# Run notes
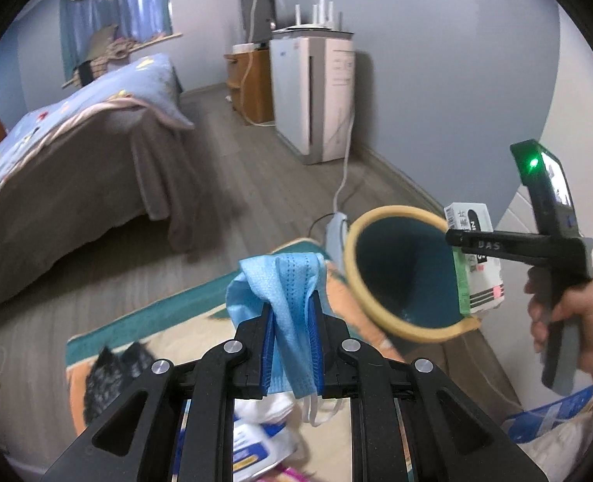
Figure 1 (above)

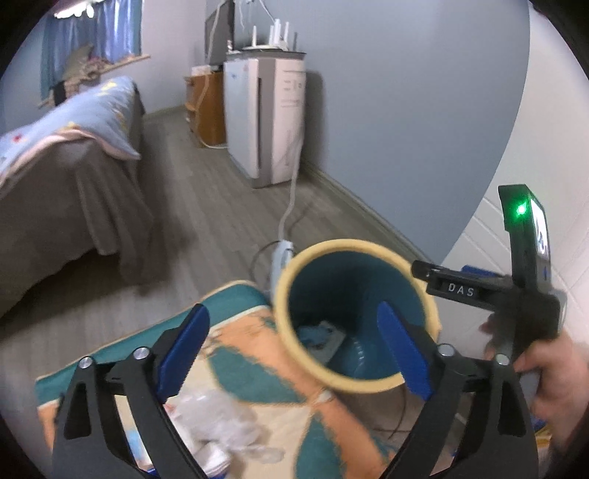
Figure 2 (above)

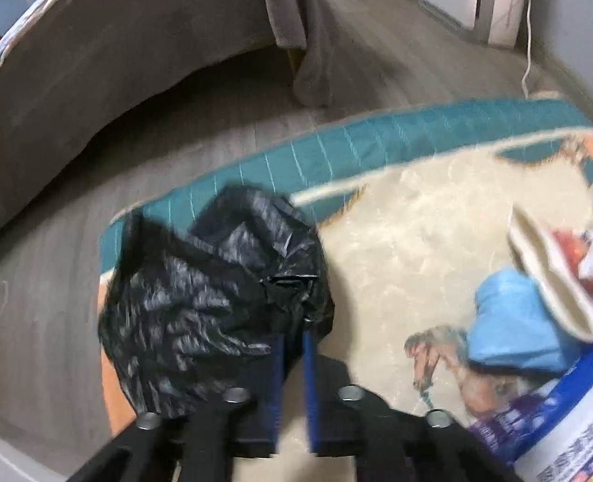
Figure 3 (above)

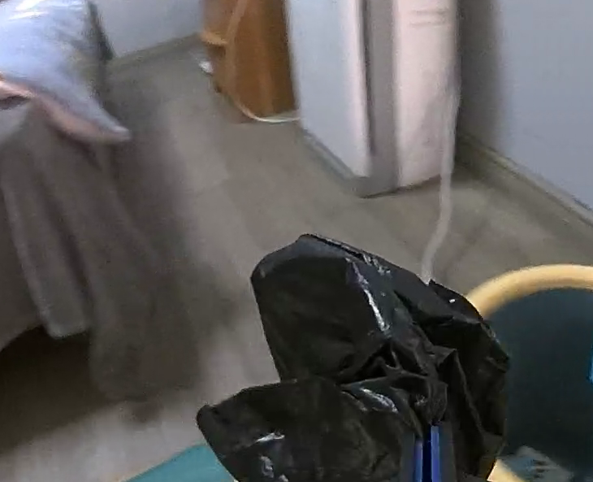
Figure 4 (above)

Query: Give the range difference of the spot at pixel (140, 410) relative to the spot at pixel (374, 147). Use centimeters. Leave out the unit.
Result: -31.6
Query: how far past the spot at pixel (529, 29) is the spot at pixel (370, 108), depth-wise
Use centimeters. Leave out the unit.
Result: 17.0
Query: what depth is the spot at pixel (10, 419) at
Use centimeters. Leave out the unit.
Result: 74.2
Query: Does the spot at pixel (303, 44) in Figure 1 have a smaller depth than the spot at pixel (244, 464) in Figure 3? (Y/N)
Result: N
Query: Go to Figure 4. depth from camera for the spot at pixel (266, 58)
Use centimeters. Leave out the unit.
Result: 150.6
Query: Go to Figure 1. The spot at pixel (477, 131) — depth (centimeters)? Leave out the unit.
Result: 48.4
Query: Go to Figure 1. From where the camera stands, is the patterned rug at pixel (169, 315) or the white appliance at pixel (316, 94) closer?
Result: patterned rug
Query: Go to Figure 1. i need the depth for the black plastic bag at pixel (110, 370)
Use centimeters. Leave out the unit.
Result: 22.7
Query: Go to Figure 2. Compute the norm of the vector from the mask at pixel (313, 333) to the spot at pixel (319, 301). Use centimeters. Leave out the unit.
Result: 8.6
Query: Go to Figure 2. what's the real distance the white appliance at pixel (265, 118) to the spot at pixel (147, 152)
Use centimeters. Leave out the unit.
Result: 112.4
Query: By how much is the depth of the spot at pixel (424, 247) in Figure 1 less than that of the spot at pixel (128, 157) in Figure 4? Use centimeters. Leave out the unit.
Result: 110.5
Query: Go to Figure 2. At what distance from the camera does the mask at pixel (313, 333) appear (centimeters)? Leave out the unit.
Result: 49.3
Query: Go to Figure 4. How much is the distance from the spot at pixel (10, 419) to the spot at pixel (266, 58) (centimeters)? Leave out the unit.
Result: 121.1
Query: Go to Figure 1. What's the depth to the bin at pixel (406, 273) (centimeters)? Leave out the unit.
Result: 51.7
